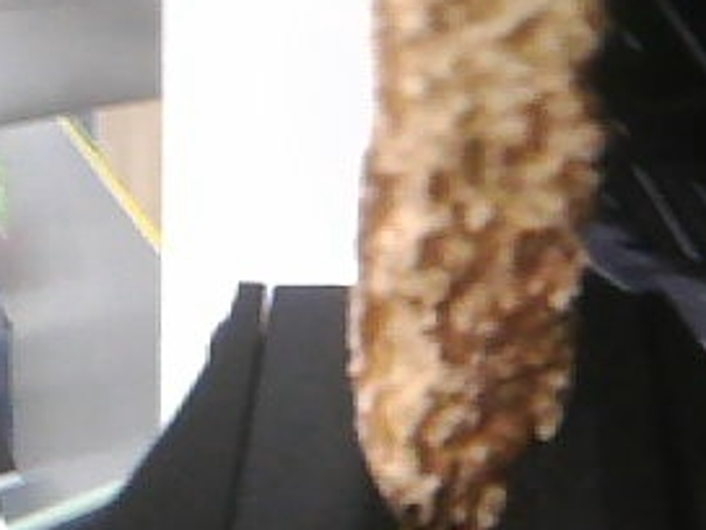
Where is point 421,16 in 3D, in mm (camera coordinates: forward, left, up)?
(75, -4, 15)

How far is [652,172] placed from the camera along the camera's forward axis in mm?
162

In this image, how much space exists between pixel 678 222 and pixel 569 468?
7.5 cm

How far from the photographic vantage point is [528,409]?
89 millimetres

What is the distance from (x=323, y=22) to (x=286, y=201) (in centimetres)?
7.0

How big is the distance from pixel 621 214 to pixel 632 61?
21 mm

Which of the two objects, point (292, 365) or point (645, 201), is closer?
point (292, 365)

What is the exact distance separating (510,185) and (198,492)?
29 mm

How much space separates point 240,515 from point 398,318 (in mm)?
16

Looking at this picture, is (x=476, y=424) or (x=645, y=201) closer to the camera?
(x=476, y=424)

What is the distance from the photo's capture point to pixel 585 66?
0.077m

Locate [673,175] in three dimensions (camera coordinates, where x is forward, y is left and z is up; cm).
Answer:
(15.9, -4.1, 1.1)

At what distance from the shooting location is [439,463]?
8.9cm

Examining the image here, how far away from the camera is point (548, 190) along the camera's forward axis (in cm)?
8.1

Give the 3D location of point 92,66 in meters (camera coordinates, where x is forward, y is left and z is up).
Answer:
(1.258, 0.256, 0.195)

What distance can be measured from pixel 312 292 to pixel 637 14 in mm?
75

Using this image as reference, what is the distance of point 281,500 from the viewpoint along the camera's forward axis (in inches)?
3.45

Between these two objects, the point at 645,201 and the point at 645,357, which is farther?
the point at 645,201

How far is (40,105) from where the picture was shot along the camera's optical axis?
1236 mm

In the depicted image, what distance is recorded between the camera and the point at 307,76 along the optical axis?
388mm

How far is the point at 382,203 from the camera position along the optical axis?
82mm
